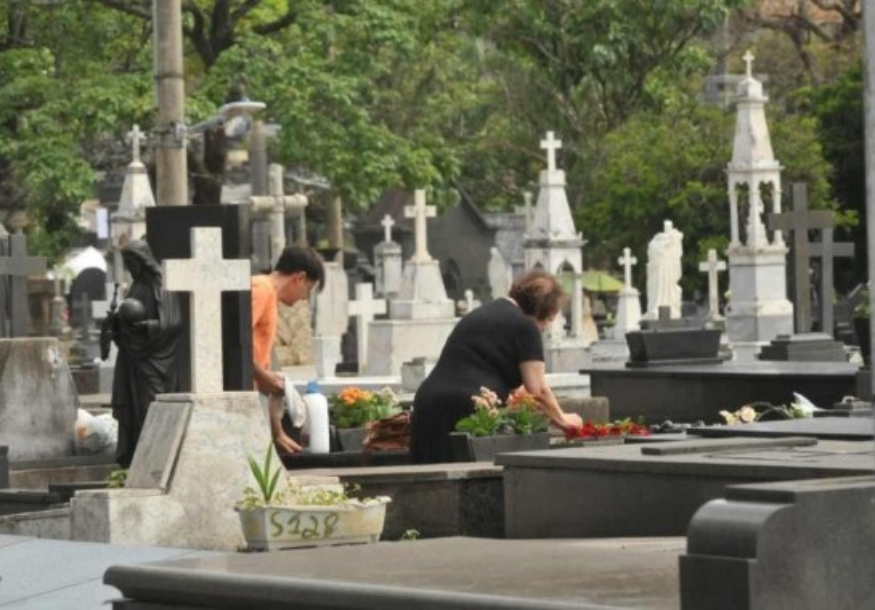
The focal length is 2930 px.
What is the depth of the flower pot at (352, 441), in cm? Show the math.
Edge pixels: (336, 432), (368, 432)
Actual span: about 18.8 cm
Span in pixels = 368 - 336 = 32 px
Depth = focal length * actual span / span in pixels = 2930 * 18.8 / 32 = 1721.4 cm
